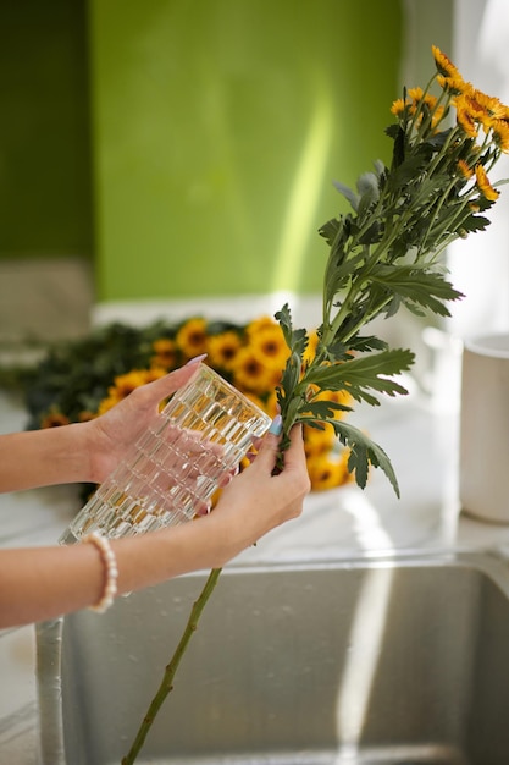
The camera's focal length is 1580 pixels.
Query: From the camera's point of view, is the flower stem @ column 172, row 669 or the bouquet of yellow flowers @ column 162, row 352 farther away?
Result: The bouquet of yellow flowers
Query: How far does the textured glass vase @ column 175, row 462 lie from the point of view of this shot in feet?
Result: ~4.3 feet
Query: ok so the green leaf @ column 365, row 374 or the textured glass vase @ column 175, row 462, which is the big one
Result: The textured glass vase
